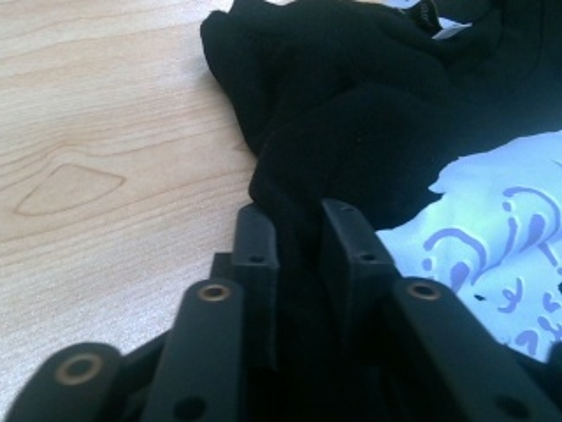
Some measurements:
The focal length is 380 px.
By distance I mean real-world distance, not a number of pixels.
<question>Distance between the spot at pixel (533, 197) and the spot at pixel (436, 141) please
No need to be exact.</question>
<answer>They're about 4 cm apart.</answer>
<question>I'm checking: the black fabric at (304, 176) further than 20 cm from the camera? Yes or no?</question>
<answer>no</answer>
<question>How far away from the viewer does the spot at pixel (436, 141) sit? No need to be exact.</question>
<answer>Approximately 12 cm.</answer>
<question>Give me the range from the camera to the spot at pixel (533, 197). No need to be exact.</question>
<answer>The spot at pixel (533, 197) sits about 13 cm away.</answer>
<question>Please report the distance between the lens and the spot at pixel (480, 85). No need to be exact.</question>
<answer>Approximately 16 cm.</answer>
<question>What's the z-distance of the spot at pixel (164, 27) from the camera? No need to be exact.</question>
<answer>I'd say 15 cm.</answer>
